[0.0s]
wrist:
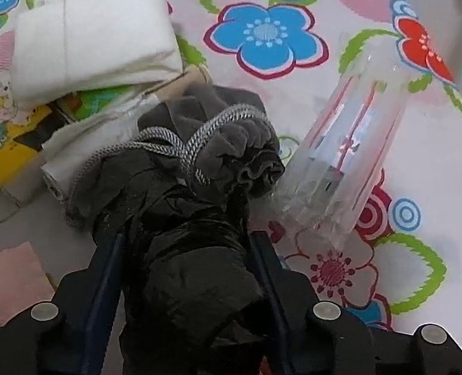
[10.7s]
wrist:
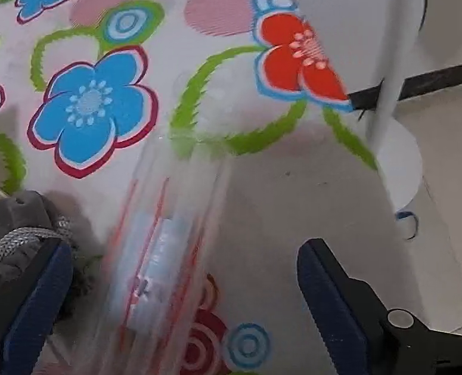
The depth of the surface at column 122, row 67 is 8 inches.
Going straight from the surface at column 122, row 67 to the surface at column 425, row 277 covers 34 inches.
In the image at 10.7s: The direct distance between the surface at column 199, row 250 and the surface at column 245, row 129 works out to 2 inches.
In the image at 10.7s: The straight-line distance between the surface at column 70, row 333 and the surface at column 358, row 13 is 29 inches.
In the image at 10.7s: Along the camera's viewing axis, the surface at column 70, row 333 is 5 inches out.
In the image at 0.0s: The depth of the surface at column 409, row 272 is 6 inches.
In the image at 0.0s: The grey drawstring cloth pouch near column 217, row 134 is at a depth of 5 inches.
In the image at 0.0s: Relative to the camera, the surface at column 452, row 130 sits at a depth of 7 inches.
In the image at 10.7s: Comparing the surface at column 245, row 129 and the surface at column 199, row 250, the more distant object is the surface at column 245, row 129.
